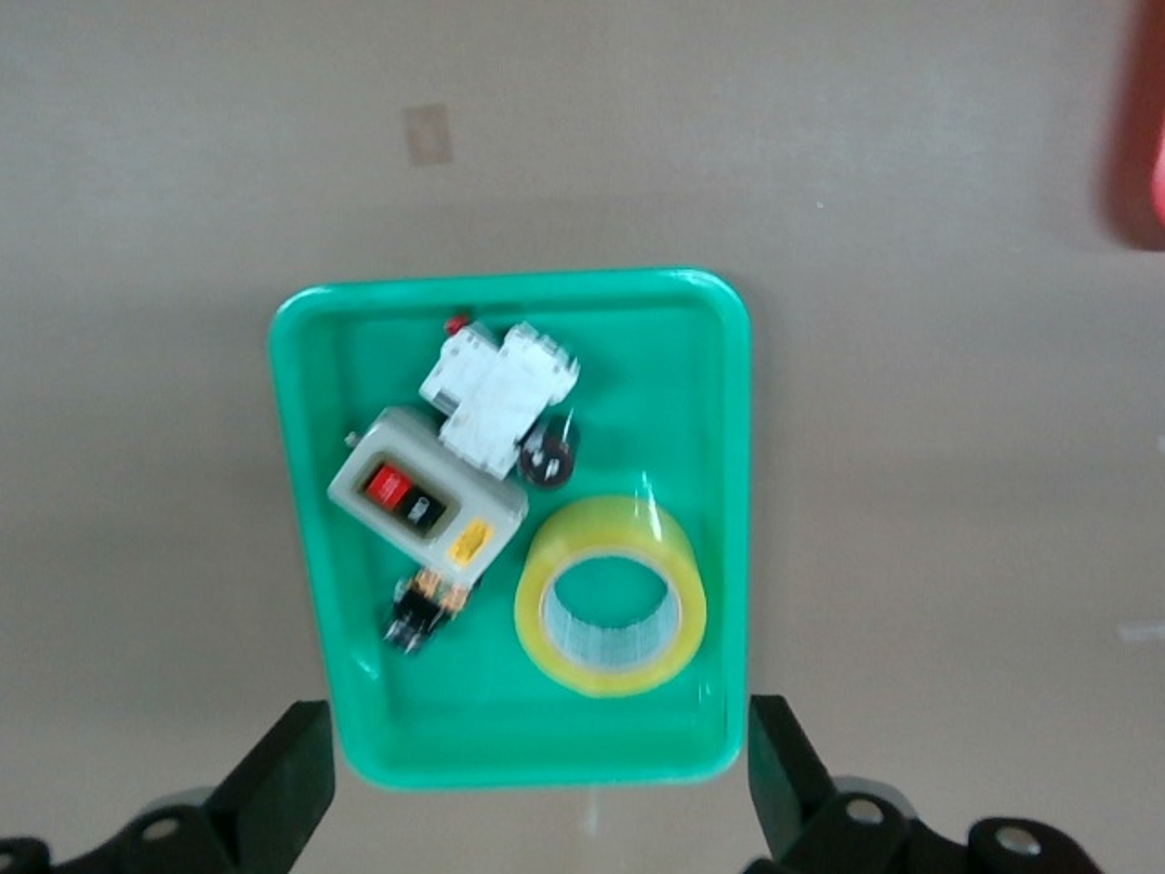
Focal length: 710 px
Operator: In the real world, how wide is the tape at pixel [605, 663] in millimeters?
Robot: Around 107 mm across.
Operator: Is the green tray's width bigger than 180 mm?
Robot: yes
